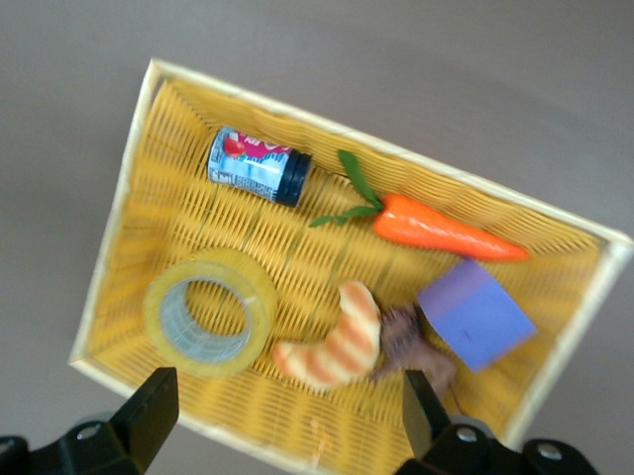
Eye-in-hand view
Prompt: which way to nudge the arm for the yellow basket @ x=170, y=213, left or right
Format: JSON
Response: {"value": "left"}

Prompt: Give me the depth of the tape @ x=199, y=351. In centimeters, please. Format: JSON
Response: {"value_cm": 35.9}

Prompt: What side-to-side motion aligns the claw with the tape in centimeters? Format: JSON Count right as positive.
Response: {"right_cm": -10.0}

